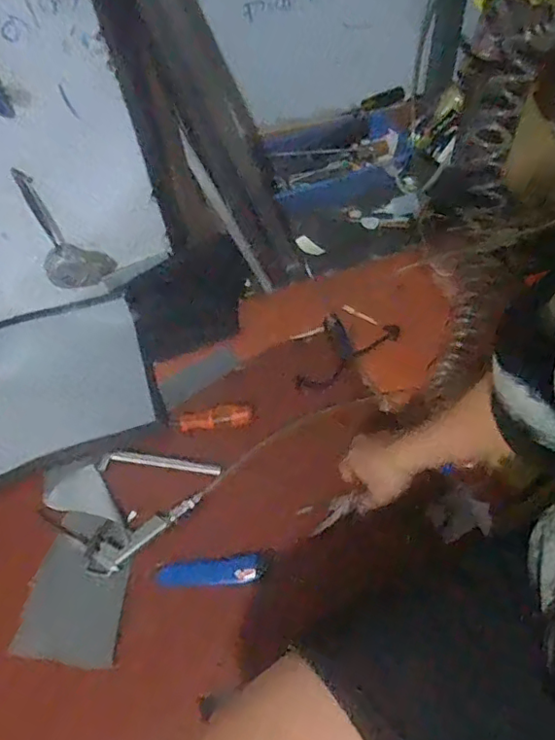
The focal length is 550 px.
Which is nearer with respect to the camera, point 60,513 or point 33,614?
point 33,614

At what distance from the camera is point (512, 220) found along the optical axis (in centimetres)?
108.6

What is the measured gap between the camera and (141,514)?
2.492 feet

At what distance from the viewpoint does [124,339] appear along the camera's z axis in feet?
2.883

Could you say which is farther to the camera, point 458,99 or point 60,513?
point 458,99

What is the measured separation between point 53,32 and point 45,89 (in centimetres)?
6.7

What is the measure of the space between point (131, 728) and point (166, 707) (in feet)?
0.132

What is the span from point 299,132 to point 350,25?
0.206m

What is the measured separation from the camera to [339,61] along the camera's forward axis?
39.28 inches

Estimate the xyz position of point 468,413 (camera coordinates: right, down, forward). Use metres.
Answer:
(0.190, 0.042, 0.536)

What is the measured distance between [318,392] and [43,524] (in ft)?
1.357

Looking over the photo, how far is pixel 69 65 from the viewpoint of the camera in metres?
0.628

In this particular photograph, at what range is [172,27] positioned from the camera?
0.765m

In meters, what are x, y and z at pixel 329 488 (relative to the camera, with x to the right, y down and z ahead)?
(0.072, 0.156, 0.745)

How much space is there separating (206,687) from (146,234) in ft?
2.055

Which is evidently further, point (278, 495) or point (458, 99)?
point (458, 99)

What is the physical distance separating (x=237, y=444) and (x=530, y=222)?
800 millimetres

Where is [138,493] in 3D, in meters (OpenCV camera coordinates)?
(-0.184, 0.163, 0.773)

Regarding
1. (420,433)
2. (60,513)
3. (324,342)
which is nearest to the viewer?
(420,433)

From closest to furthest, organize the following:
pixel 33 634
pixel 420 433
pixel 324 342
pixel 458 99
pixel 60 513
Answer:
pixel 420 433
pixel 33 634
pixel 60 513
pixel 324 342
pixel 458 99

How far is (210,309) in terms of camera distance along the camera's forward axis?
939 millimetres

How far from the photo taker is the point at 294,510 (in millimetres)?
739

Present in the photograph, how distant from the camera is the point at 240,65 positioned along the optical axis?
92.2 cm
